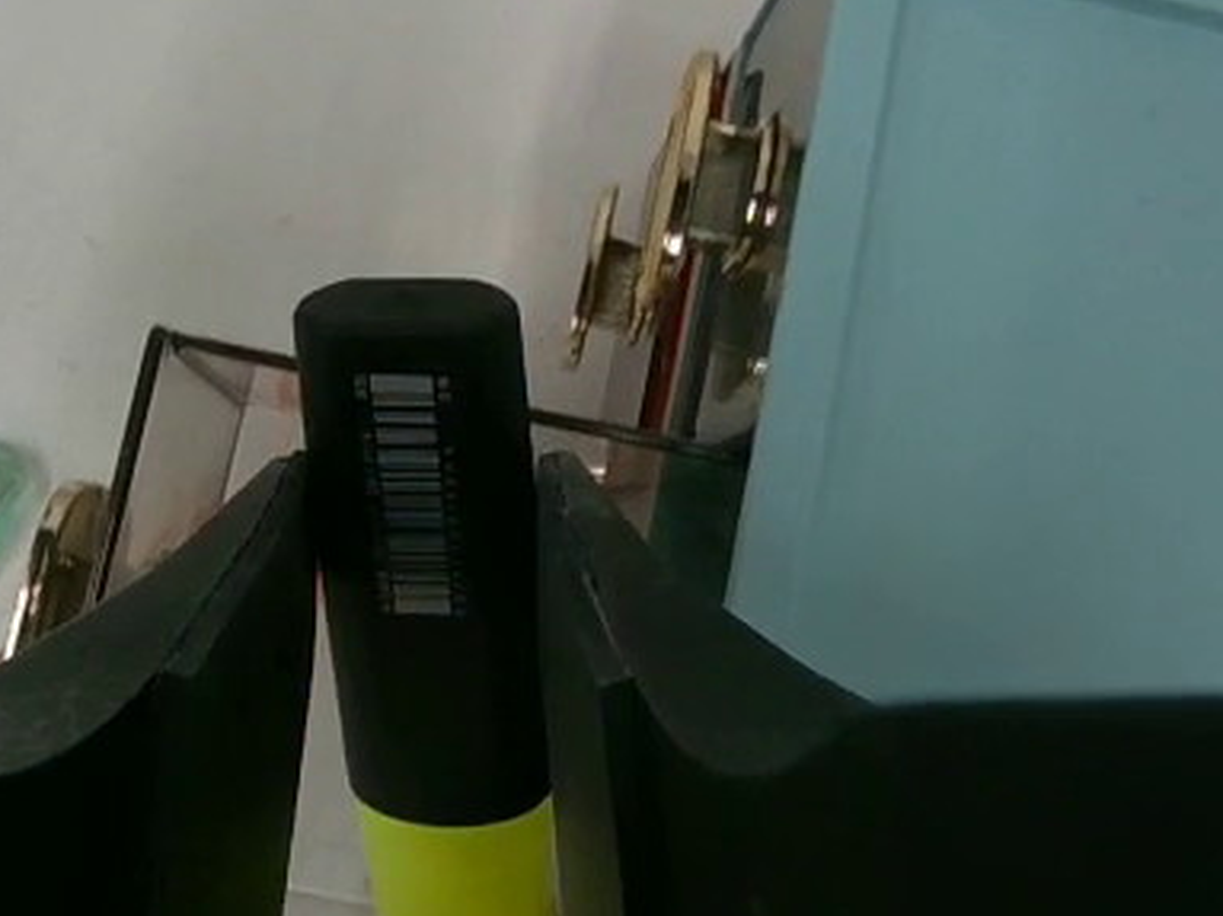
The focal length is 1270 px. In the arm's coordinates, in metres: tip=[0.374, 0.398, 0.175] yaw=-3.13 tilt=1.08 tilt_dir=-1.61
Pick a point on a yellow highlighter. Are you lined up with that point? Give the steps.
Yellow highlighter: pixel (419, 505)
Going straight down, the gripper lands at: (428, 487)
Offset right in the image ~ -0.001 m
Offset up in the image ~ -0.002 m
Image right, in the arm's axes = (cos(yaw), sin(yaw)) = (cos(-3.13), sin(-3.13)) = (-1.000, -0.012)
Image up, in the arm's axes = (-sin(yaw), cos(yaw)) = (0.012, -1.000)
Move = offset right * image right + offset up * image up = -0.001 * (-1.000, -0.012) + (-0.002) * (0.012, -1.000) = (0.001, 0.002) m
New position = tip + move = (0.374, 0.398) + (0.001, 0.002) = (0.375, 0.400) m
Length of the move = sqrt(0.001**2 + 0.002**2) = 0.002 m
Lined up (within 0.02 m)? 0.002 < 0.02, so yes
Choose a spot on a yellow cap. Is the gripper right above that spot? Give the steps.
Yellow cap: pixel (461, 892)
Going straight down, the gripper lands at: (428, 487)
Offset right in the image ~ 0.004 m
Offset up in the image ~ -0.050 m
Image right, in the arm's axes = (cos(yaw), sin(yaw)) = (cos(-3.13), sin(-3.13)) = (-1.000, -0.012)
Image up, in the arm's axes = (-sin(yaw), cos(yaw)) = (0.012, -1.000)
Move = offset right * image right + offset up * image up = 0.004 * (-1.000, -0.012) + (-0.050) * (0.012, -1.000) = (-0.005, 0.050) m
New position = tip + move = (0.374, 0.398) + (-0.005, 0.050) = (0.369, 0.448) m
Length of the move = sqrt((-0.005)**2 + 0.050**2) = 0.050 m
Lined up (within 0.02 m)? 0.050 >= 0.02, so no
